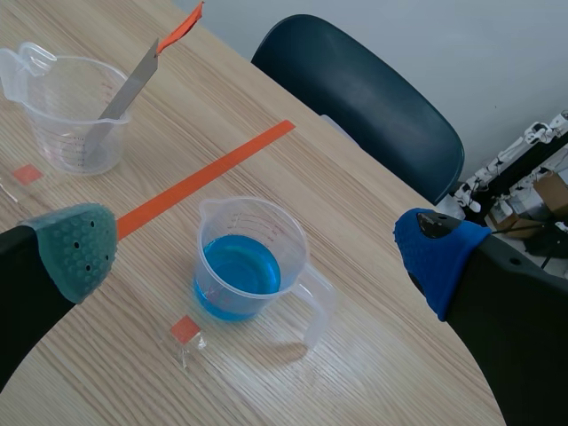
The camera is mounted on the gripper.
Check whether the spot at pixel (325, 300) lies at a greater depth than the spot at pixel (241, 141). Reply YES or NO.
NO

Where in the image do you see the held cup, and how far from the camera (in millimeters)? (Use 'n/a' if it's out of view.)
n/a

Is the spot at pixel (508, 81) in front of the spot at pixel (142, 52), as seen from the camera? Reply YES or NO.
NO

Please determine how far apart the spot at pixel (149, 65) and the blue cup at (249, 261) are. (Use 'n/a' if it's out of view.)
197 millimeters

